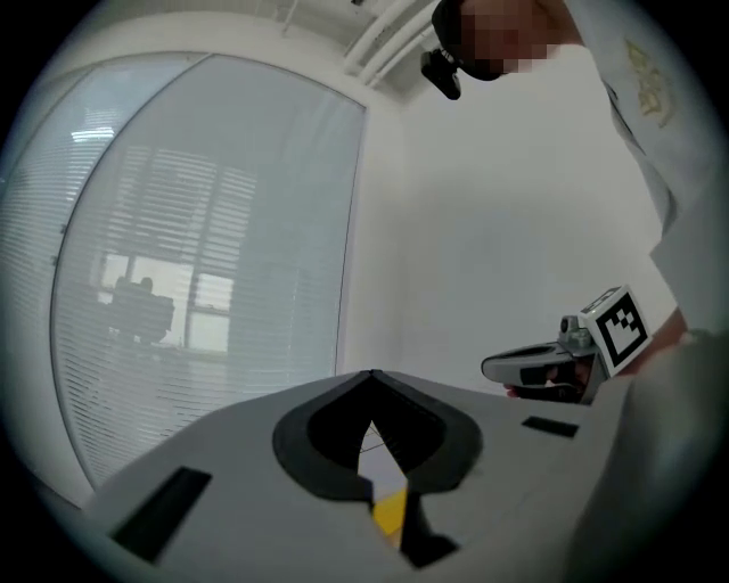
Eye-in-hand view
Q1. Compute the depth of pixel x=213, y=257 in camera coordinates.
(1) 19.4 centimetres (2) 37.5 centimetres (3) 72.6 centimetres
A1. (2)

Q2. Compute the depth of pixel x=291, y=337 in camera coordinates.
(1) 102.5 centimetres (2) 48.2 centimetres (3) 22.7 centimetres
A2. (2)

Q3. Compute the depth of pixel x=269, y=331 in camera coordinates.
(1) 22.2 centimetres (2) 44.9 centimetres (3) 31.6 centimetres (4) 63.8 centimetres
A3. (2)

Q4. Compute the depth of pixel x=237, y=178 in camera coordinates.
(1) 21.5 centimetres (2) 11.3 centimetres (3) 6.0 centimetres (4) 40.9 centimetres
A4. (4)

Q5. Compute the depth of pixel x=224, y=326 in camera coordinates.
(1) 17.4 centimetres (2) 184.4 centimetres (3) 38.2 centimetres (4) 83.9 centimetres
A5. (3)

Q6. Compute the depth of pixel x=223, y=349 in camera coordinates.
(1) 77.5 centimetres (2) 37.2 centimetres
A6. (2)

